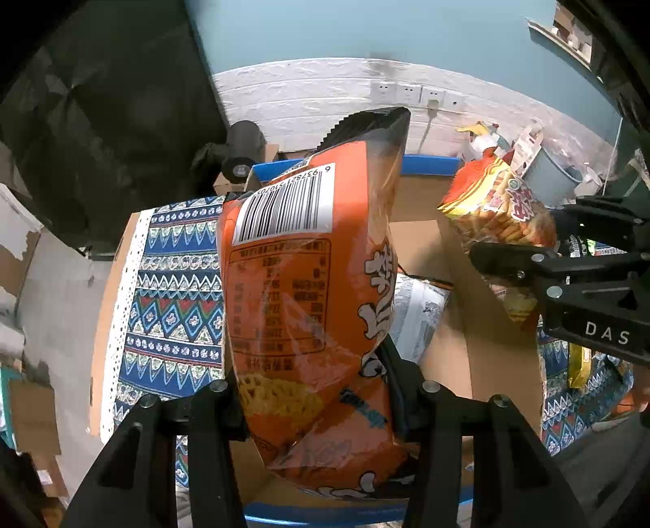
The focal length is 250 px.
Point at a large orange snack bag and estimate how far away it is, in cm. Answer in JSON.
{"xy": [309, 284], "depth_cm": 6.5}
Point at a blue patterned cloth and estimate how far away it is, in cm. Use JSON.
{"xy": [175, 284], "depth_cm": 30.6}
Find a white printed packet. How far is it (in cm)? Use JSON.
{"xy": [419, 313], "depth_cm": 20.8}
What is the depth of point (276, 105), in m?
0.69
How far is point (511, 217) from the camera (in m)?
0.09
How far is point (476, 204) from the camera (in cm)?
10.2
